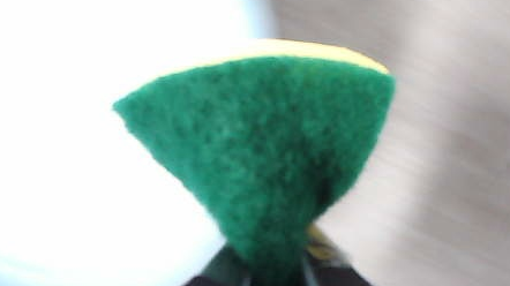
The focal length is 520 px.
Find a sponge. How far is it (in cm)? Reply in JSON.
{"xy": [268, 130], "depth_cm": 9.7}
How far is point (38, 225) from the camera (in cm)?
25.7
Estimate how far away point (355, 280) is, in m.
0.10
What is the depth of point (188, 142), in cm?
9.9
